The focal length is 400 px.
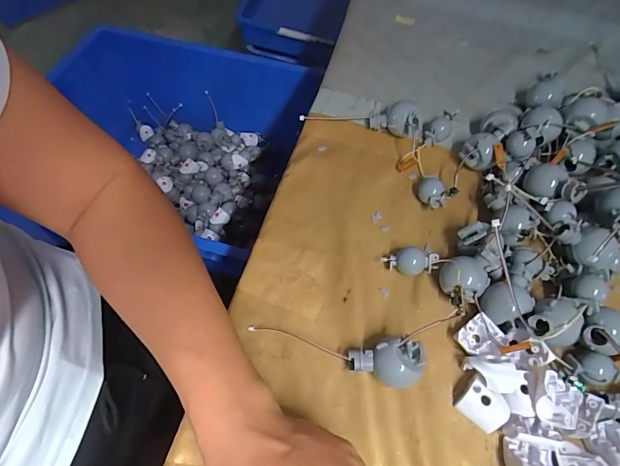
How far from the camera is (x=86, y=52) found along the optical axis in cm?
93.3

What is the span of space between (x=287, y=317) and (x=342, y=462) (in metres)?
0.131

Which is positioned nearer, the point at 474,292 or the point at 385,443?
the point at 385,443

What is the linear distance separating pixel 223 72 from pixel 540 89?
22.95 inches

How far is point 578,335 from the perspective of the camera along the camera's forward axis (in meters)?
0.306

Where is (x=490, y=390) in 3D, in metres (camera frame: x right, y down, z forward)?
(0.131, 0.114, 0.291)

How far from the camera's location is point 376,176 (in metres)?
0.416

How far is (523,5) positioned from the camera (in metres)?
0.818

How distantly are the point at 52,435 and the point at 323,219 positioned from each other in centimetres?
26.9

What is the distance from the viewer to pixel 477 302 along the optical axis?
0.328 meters

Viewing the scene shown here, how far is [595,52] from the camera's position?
615mm

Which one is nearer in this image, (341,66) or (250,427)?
(250,427)

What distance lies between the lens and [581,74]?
0.587 meters

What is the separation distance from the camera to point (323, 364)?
303mm

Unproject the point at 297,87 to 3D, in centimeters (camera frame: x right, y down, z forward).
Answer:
(-2.6, -29.4, 80.8)

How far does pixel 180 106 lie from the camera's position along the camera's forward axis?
898mm

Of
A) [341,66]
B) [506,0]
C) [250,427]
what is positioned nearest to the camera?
[250,427]

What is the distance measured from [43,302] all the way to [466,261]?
0.336 m

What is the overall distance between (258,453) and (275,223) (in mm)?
208

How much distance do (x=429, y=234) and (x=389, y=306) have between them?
0.092 m

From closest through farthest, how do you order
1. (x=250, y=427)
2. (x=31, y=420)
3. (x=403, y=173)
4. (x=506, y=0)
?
(x=250, y=427), (x=31, y=420), (x=403, y=173), (x=506, y=0)

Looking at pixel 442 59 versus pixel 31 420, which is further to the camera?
pixel 442 59

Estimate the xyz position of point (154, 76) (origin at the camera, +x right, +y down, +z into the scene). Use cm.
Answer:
(-34.3, -34.5, 88.3)
